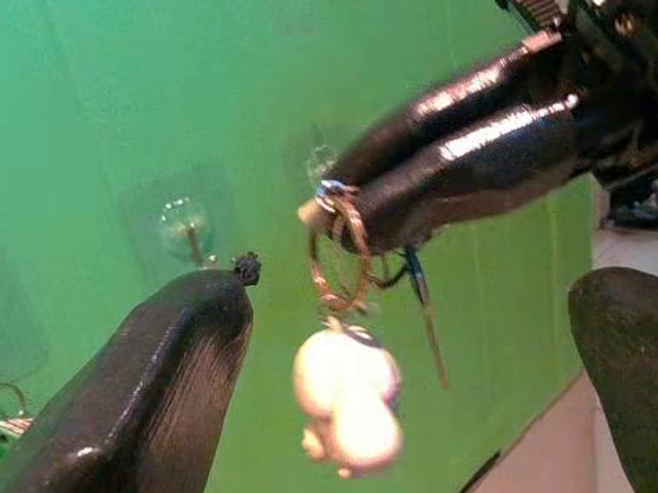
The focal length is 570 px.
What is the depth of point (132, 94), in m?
0.243
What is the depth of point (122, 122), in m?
0.242
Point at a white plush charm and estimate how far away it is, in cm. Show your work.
Position in the image: (348, 380)
Edge pixels: (344, 325), (351, 476)
Size in the image = √((351 - 344)² + (476 - 325)²) = 151 px
Actual size ≈ 3.6 cm
Distance from the camera = focal length · actual size / size in the image = 570 · 3.6 / 151 = 13.6 cm
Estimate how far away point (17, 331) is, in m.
0.225
